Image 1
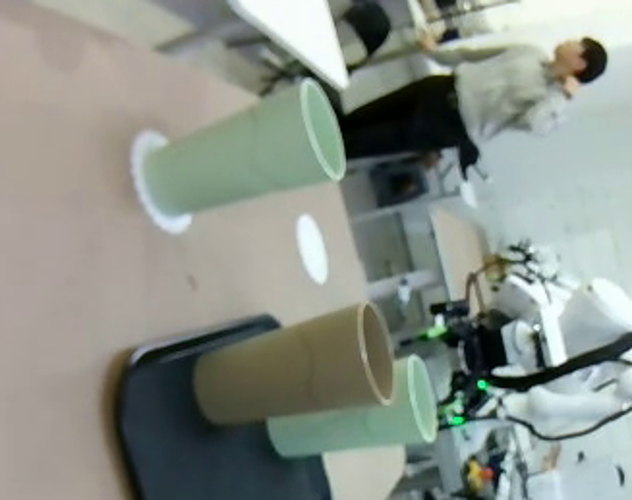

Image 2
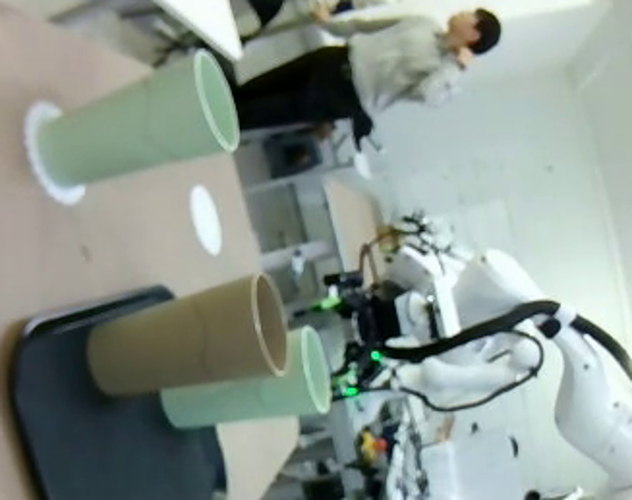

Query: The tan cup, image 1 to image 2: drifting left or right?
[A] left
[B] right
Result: [A]
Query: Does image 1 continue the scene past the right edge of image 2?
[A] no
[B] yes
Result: [A]
